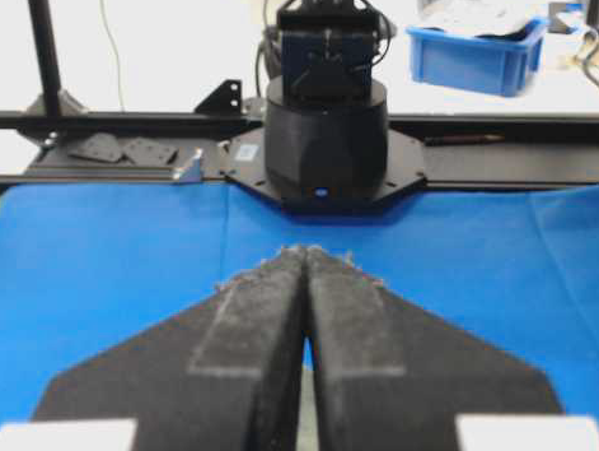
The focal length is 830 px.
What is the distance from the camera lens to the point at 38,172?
811mm

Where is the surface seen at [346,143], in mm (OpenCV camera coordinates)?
(40, -70, 706)

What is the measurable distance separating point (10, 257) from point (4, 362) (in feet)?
0.453

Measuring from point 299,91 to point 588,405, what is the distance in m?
0.336

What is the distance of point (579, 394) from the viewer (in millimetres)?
546

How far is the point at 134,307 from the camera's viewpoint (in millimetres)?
626

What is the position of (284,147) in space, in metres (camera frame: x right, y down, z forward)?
(-0.013, -0.068, 0.723)

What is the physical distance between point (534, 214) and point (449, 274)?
0.135 meters

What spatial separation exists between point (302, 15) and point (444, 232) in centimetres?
22.2

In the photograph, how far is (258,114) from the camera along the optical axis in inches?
34.02

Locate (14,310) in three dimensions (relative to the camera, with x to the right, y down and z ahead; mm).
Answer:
(-214, 64, 625)

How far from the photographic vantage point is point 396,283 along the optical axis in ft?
2.144

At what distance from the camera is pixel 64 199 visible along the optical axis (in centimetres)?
77.3

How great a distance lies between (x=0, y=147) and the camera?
36.08 inches

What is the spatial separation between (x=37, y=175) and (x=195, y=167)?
0.515 ft

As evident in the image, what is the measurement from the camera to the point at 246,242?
70.6cm

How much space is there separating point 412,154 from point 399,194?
0.067 meters

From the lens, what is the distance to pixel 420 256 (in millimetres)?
686
